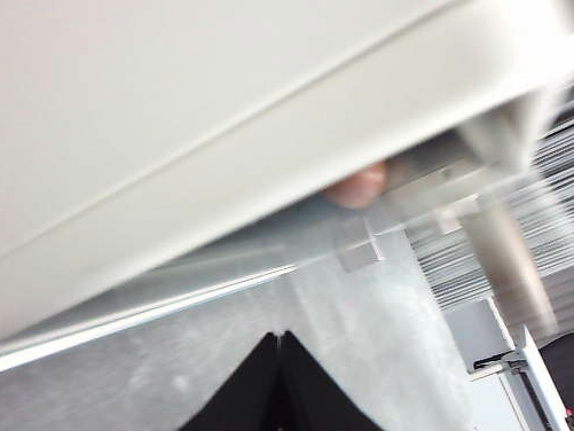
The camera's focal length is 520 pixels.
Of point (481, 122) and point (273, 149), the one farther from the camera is point (481, 122).
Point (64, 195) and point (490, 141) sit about 0.117 m from each other.
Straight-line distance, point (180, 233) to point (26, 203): 0.039 m.
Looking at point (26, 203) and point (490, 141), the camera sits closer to point (26, 203).
